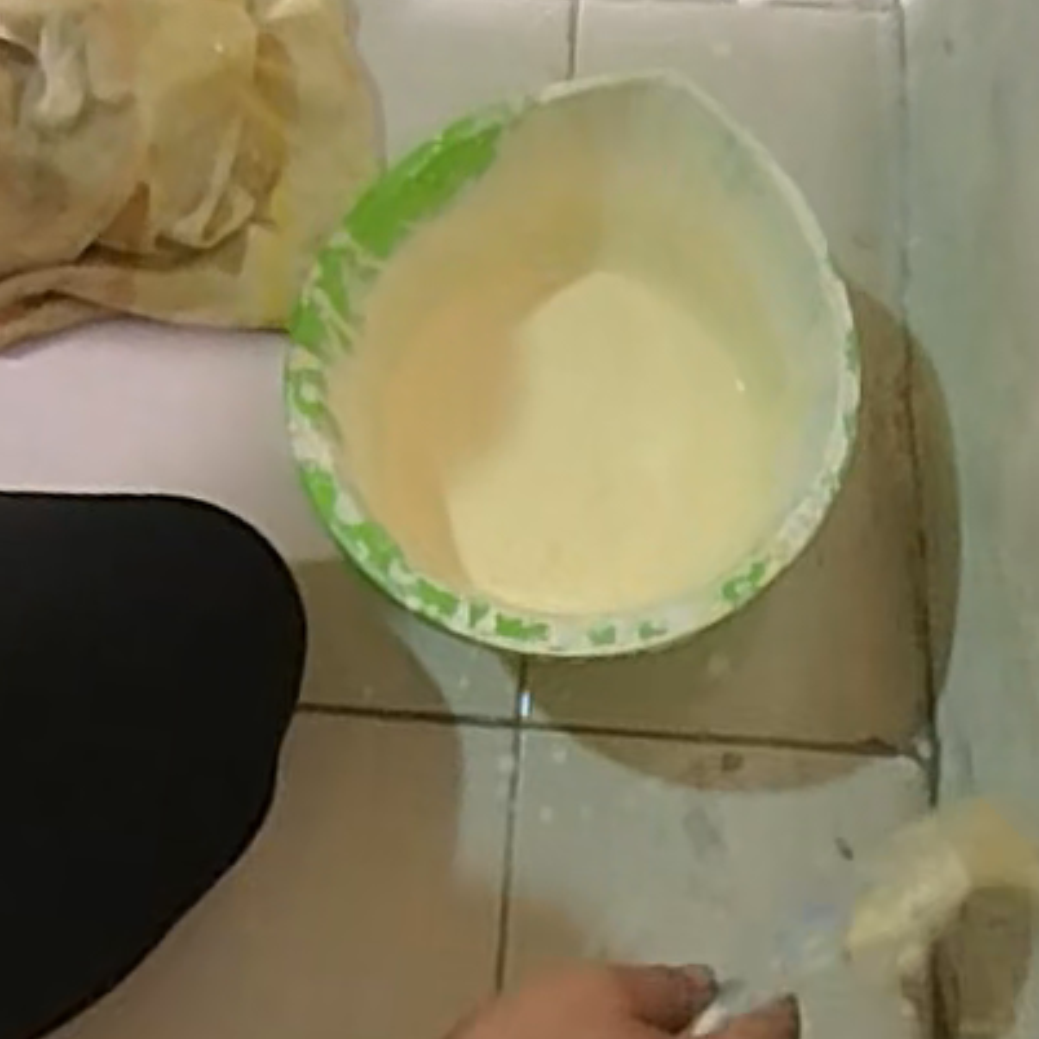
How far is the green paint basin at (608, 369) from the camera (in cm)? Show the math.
Edge pixels: (578, 80), (578, 660)
Real size ≈ 25.3 cm
Apparent size = 660 − 80 = 580 px
Focal length ≈ 1460 px
Distance from the camera = focal length × real size / apparent size = 1460 × 25.3 / 580 = 63.7 cm
